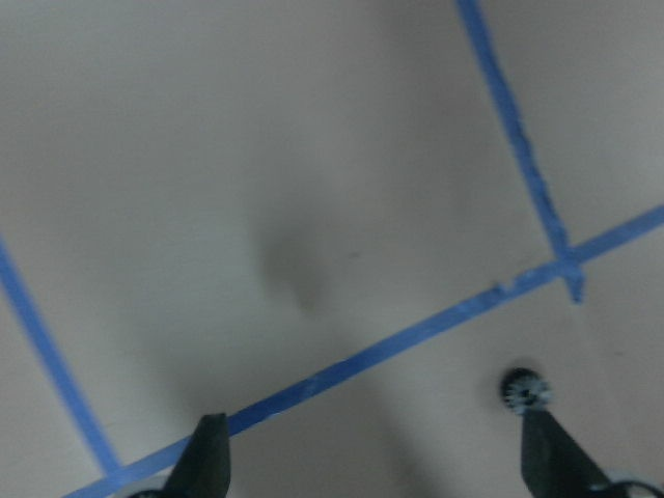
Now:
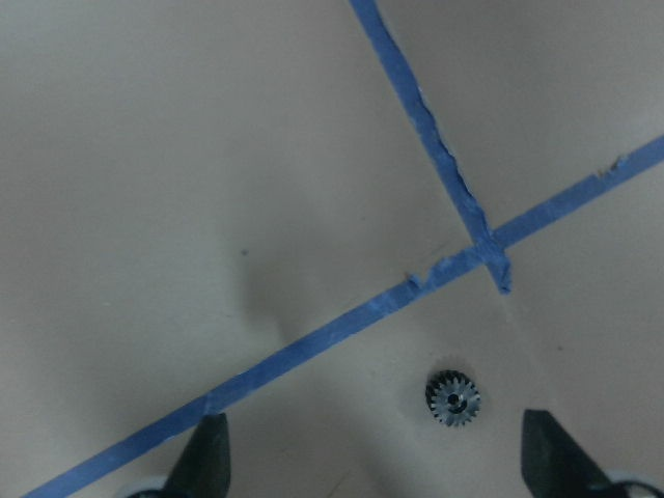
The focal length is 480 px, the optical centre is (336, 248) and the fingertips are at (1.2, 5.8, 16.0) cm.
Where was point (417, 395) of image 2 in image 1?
[493, 389]
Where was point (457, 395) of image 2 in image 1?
[528, 390]
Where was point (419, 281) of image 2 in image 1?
[503, 289]
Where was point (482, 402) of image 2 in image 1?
[550, 397]
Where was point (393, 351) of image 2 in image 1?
[476, 349]
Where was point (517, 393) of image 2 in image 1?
[579, 391]
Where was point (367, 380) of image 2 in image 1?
[450, 373]
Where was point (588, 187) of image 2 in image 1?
[657, 215]
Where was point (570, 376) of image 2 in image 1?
[626, 378]
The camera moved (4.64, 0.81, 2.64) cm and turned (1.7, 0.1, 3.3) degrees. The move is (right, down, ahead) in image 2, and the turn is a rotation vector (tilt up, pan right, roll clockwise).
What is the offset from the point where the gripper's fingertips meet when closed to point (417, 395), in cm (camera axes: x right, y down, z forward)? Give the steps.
Match in image 1: (493, 389)
Lens distortion: small
Without the rotation = (493, 389) rotated by (-1.7, -0.1, -3.3) degrees = (502, 395)
Parallax in x = 502 - 417 = 85 px
Pixels from centre = 502 - 336 = 166 px
Depth = (focal length · move right - pixels from centre · move ahead) / parallax = (480 · 4.64 - 166 · 2.64) / 85 = (2227.2 - 438.24) / 85 = 1788.96 / 85 = 21.0 cm
Right of the camera = (x - centre x) · depth / focal length = (417 - 336) · 21.0 / 480 = 3.5 cm
Down from the camera = (y - centre y) · depth / focal length = (395 - 248) · 21.0 / 480 = 6.4 cm
From the fingertips = (right, down, depth) - fingertips = (3.5, 6.4, 21.0) - (1.2, 5.8, 16.0) = (2.3, 0.6, 5.0) cm
If I closed now, would that point be between the fingertips? no
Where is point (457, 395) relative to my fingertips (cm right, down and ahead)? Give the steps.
Match in image 1: (528, 390)
Lens distortion: small
Without the rotation = (528, 390) rotated by (-1.7, -0.1, -3.3) degrees = (537, 394)
Parallax in x = 537 - 457 = 80 px
Pixels from centre = 537 - 336 = 201 px
Depth = (focal length · move right - pixels from centre · move ahead) / parallax = (480 · 4.64 - 201 · 2.64) / 80 = (2227.2 - 530.64) / 80 = 1696.56 / 80 = 21.2 cm
Right of the camera = (x - centre x) · depth / focal length = (457 - 336) · 21.2 / 480 = 5.3 cm
Down from the camera = (y - centre y) · depth / focal length = (395 - 248) · 21.2 / 480 = 6.5 cm
From the fingertips = (right, down, depth) - fingertips = (5.3, 6.5, 21.2) - (1.2, 5.8, 16.0) = (4.1, 0.7, 5.2) cm
If I closed now, would that point be between the fingertips? no
